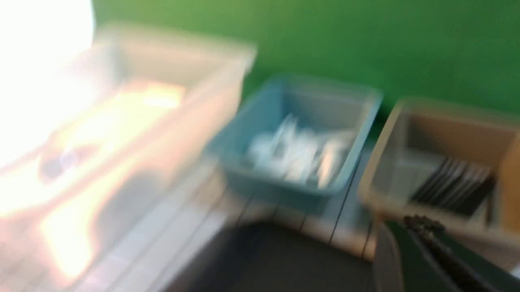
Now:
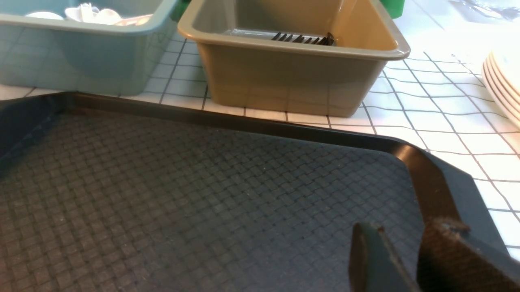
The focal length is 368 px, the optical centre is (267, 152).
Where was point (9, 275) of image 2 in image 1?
out of view
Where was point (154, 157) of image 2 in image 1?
out of view
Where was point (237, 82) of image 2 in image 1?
hidden
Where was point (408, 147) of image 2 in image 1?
out of view
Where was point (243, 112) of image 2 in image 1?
hidden
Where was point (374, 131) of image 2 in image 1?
out of view
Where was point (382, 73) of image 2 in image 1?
out of view
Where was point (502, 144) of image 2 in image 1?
out of view
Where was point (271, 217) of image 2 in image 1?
out of view
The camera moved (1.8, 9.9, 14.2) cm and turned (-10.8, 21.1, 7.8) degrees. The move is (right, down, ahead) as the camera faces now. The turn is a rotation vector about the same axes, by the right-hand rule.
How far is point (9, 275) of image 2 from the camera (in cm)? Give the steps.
Match in image 1: out of view, so can't triangulate
Depth by eye ≈ 24.3 cm
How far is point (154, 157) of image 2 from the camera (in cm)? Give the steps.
Match in image 1: out of view, so can't triangulate
Depth by eye ≈ 34.7 cm
